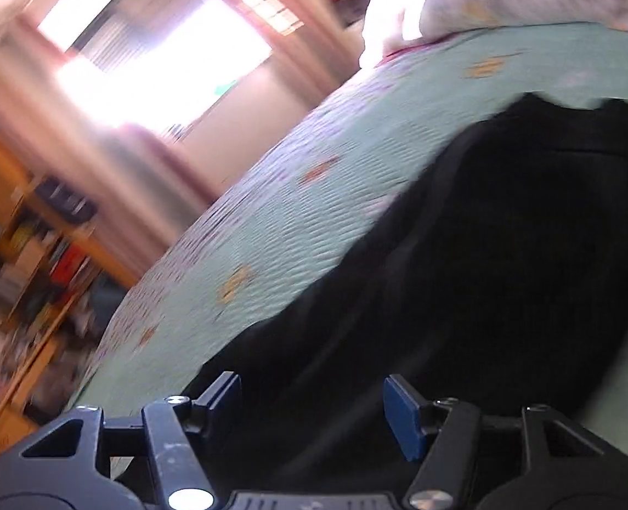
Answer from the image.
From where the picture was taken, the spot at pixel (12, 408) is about 1.41 m away.
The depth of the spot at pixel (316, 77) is 2.37 m.
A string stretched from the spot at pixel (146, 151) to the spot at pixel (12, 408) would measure 1.67 m.
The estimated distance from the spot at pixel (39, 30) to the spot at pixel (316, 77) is 1.88 m.
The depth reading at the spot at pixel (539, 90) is 0.39 m.
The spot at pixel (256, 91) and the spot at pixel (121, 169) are 0.99 m apart.
